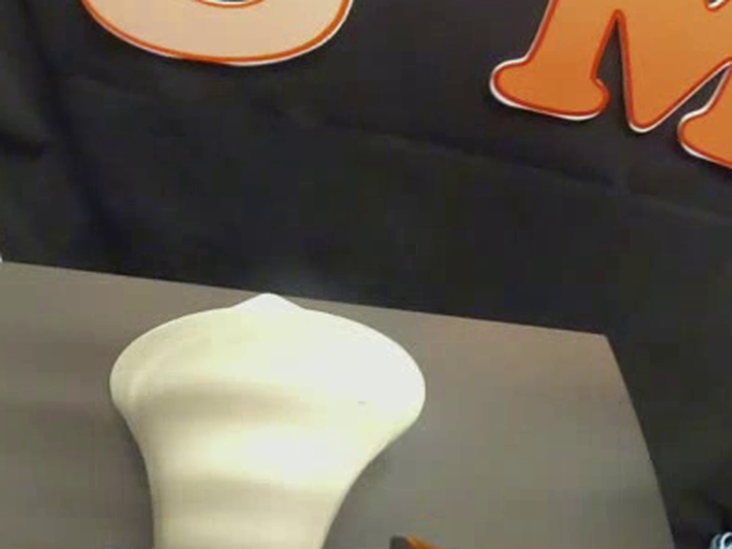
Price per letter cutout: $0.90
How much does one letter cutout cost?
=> One letter cutout costs $0.90.
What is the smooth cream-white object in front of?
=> A flat grey surface
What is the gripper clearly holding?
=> Nothing that can be clearly seen
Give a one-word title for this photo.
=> Lettering
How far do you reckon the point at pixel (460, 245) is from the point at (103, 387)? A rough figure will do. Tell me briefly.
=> roughly 54cm
